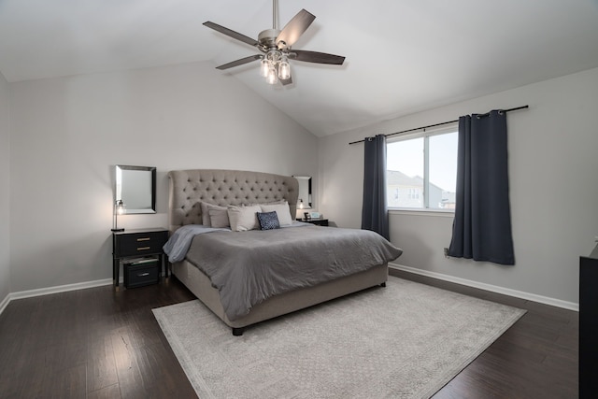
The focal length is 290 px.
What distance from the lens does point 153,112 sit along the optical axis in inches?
162

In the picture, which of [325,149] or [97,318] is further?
[325,149]

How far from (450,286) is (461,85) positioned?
8.36 ft

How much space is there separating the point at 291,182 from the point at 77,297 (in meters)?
3.54

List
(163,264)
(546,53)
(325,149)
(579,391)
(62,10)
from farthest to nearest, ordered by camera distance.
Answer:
(325,149) > (163,264) > (546,53) > (62,10) > (579,391)

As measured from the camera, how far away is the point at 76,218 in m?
3.58

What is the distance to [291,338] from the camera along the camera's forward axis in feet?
7.71

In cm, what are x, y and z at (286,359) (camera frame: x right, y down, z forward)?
(-9, 114, 205)

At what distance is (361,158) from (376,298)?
106 inches

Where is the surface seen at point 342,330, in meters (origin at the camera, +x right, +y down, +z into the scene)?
(0.38, 1.14, 2.50)

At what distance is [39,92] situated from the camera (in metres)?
3.35

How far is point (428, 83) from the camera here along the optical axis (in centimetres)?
368

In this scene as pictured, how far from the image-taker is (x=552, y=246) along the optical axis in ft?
10.2

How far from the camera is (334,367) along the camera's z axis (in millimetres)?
1952

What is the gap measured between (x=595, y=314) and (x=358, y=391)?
1230mm

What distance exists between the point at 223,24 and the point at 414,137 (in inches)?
123

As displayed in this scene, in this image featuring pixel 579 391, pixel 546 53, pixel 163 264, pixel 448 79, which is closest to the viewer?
pixel 579 391

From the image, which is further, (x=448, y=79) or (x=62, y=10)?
(x=448, y=79)

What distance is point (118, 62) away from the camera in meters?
3.59

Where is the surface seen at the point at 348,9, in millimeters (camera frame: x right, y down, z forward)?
(519, -1970, 2980)

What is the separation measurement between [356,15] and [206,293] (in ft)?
10.7

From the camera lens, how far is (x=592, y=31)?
2.53 meters

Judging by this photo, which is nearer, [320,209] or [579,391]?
[579,391]
